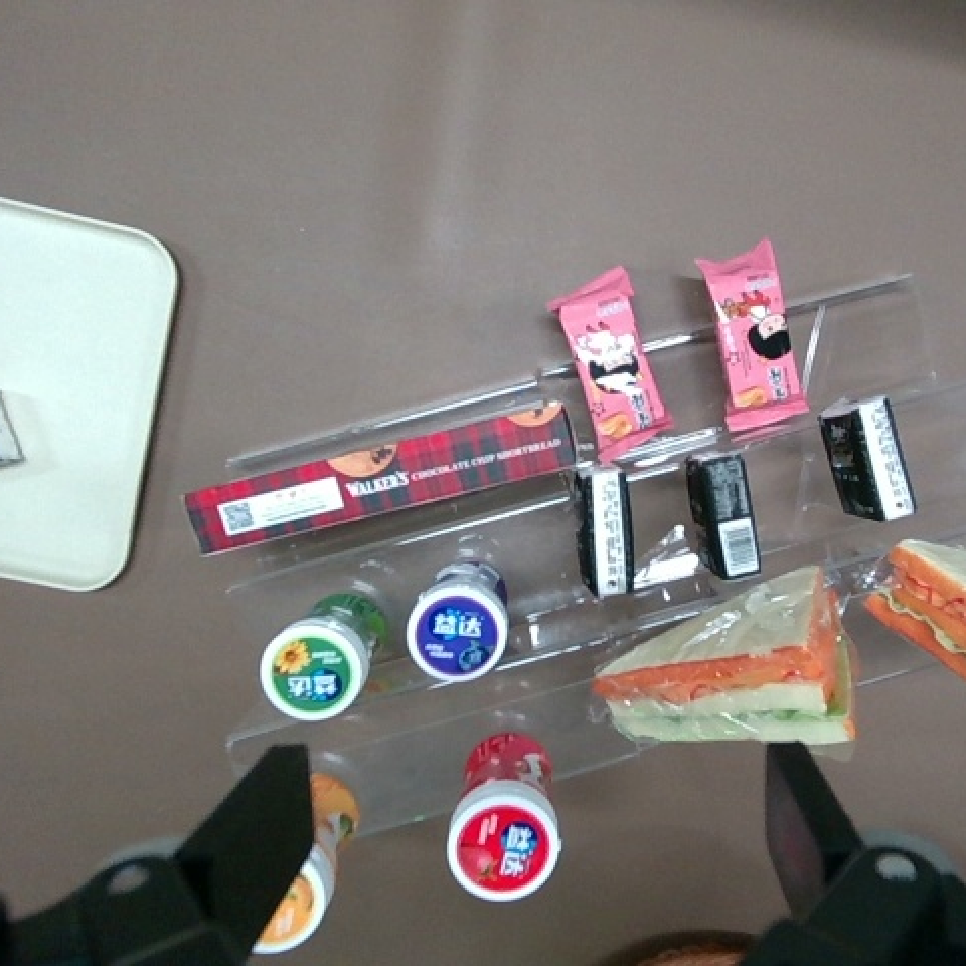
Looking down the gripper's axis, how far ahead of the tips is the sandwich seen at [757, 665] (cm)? Approx. 21.8 centimetres.
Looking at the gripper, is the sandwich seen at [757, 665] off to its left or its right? Right.
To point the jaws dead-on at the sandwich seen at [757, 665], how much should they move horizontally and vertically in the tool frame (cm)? Right 8.8 centimetres; down 6.4 centimetres.
